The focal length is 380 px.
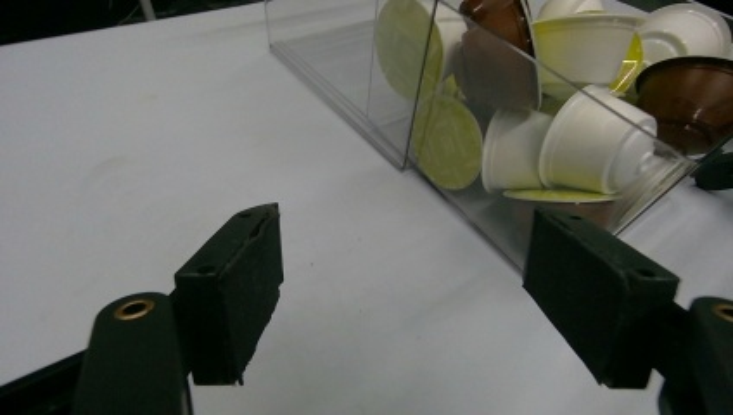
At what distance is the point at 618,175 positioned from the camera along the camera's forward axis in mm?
208

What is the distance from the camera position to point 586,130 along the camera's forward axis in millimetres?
212

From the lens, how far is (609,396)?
23.6 centimetres

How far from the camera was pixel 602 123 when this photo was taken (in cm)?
20.7

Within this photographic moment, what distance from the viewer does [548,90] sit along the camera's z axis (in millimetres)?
223

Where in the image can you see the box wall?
(346, 78)

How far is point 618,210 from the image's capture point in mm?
216

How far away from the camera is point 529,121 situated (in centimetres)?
23.8

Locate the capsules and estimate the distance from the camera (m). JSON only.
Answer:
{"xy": [588, 144], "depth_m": 0.212}
